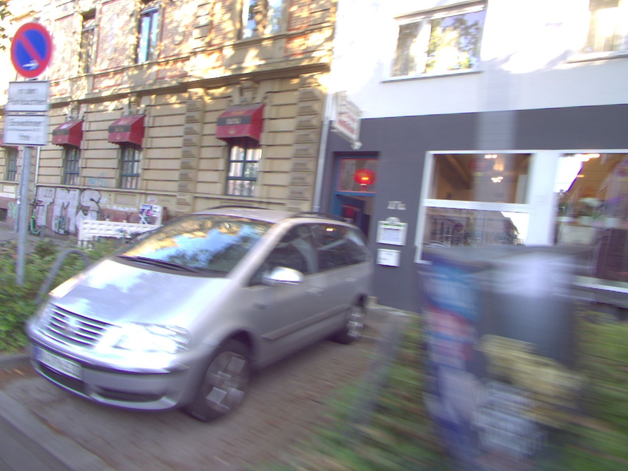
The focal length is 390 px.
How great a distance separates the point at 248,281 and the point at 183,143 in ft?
30.3

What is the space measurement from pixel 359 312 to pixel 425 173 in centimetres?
366

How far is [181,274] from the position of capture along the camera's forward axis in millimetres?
3048

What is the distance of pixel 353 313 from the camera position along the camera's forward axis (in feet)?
17.3

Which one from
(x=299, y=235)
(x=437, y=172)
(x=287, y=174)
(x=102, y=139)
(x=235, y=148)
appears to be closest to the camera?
(x=299, y=235)

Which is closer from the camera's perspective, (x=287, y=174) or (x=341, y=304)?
(x=341, y=304)

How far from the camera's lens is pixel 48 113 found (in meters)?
3.91

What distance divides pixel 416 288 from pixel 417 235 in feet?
3.35

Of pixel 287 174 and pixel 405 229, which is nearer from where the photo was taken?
pixel 405 229

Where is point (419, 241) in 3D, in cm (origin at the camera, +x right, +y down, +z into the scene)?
(212, 12, 791)

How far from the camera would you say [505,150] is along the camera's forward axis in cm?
176

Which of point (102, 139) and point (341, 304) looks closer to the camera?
point (341, 304)

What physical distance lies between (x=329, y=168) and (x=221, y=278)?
627 centimetres

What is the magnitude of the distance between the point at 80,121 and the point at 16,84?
1145 cm

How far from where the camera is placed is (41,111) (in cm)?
391

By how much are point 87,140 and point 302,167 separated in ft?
30.9

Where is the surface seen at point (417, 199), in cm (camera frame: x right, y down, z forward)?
(208, -71, 796)

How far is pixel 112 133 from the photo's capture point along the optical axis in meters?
12.2

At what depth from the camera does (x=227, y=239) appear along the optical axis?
3645mm

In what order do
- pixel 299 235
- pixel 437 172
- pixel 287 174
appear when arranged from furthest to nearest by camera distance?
pixel 287 174 > pixel 437 172 > pixel 299 235

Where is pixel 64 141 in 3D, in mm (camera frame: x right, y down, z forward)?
(-8959, -3232, 13612)

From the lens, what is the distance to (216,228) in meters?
3.90

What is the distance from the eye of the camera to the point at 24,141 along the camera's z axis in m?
3.97
